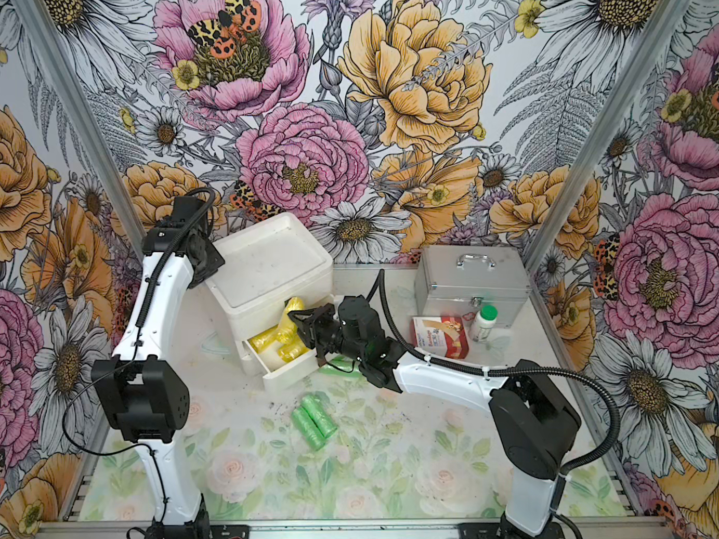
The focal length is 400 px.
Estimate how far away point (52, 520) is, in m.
0.82
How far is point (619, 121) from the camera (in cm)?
89.6
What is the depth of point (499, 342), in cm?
106.3
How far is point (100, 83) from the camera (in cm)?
86.5
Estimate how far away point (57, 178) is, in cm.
83.1
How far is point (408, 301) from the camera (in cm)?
115.5
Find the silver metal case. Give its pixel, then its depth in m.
(448, 286), 1.002 m
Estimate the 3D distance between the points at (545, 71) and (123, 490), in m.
1.26
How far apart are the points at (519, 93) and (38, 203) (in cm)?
104.2
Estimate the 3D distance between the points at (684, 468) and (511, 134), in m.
0.78
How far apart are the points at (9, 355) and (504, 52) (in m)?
1.12
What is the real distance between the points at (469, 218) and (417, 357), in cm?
68.0
